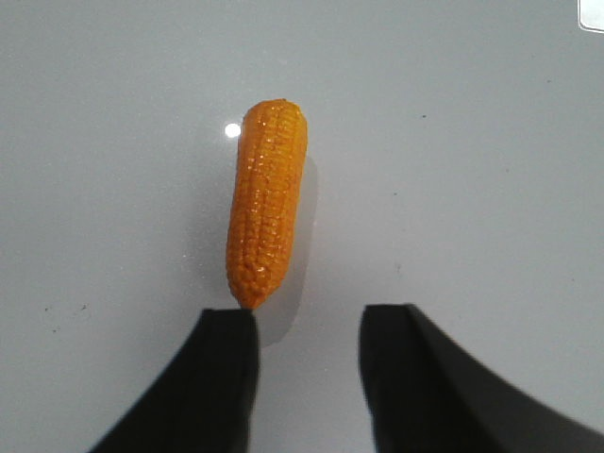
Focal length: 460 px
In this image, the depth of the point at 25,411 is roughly 0.272m.
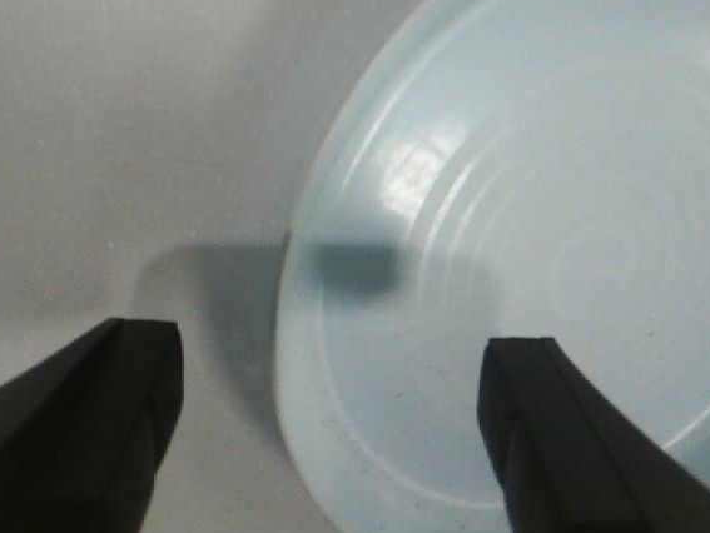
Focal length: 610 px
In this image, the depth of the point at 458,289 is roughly 0.159m.
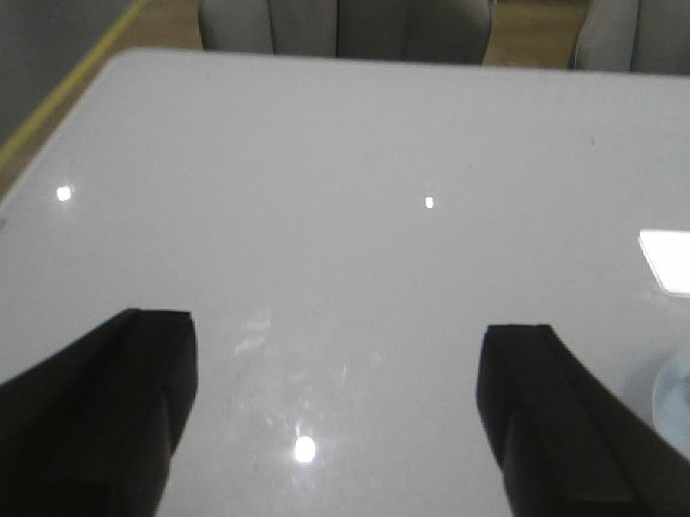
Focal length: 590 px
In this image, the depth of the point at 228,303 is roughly 0.493m.
